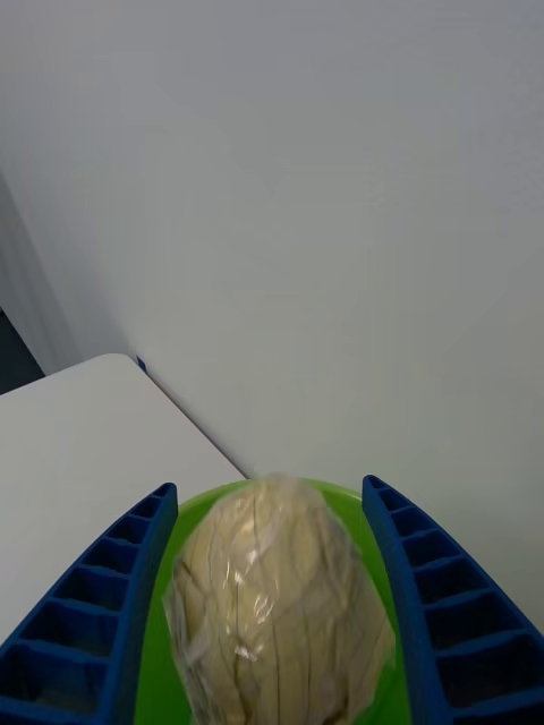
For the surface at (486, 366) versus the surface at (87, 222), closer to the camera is the surface at (486, 366).
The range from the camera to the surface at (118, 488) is 490 mm.
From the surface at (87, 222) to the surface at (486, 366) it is 582 mm.
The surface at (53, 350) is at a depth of 1402 mm.
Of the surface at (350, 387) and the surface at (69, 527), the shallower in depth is the surface at (350, 387).
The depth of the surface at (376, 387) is 305 mm.
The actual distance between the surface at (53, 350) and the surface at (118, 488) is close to 1062 mm.
